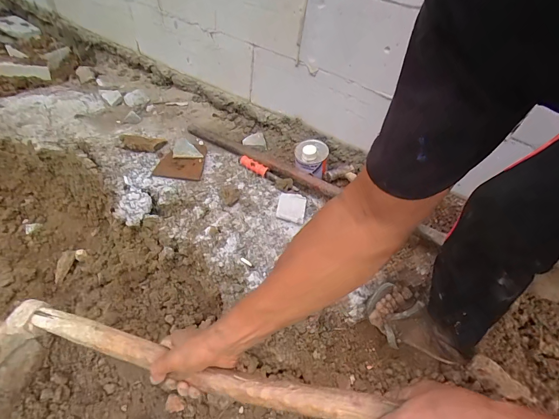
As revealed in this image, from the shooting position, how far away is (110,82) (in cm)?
119.6

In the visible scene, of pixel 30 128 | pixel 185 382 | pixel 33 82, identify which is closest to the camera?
pixel 185 382

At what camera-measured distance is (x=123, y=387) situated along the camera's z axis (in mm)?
701

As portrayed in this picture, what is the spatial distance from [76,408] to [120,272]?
286 millimetres

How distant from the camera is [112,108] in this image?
1048mm

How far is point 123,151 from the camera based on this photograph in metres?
0.886

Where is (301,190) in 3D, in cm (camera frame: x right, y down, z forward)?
(6.1, -5.2, 88.1)

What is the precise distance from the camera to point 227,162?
929 millimetres

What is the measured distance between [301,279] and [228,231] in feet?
1.357

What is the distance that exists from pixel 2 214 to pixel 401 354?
3.796 feet

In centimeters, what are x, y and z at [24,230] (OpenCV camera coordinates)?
(-75.2, 6.2, 92.9)

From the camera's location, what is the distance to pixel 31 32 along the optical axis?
1.369 meters

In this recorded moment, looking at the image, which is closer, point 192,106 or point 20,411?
point 20,411

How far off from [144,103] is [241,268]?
757 mm

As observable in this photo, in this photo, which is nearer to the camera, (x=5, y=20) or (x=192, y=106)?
(x=192, y=106)

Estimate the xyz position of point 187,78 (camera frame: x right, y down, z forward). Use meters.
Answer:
(-0.332, -0.471, 1.133)

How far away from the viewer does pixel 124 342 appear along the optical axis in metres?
0.477

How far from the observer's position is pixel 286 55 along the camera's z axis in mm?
901

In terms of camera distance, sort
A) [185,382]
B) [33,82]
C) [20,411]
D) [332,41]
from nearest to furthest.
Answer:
[185,382] < [20,411] < [332,41] < [33,82]

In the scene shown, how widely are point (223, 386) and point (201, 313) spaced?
34.4 cm

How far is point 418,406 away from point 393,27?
747 millimetres

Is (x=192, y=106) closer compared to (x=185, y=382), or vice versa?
(x=185, y=382)

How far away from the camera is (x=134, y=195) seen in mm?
798
